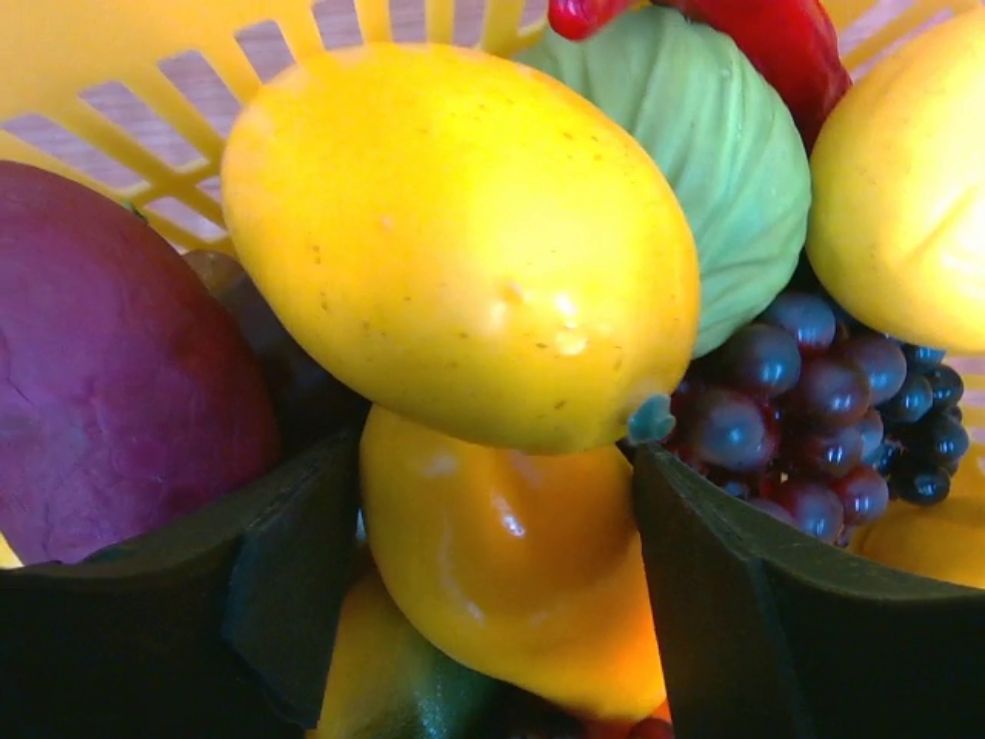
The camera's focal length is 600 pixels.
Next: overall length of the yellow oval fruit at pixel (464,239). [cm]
9.1 cm.
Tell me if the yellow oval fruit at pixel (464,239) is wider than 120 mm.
No.
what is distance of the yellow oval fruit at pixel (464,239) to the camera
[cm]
8.9 cm.
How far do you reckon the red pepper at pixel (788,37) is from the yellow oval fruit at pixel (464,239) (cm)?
12.4 cm.
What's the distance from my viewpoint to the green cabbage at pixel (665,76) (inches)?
5.0 in.
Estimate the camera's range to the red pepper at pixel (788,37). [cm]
15.5 cm.
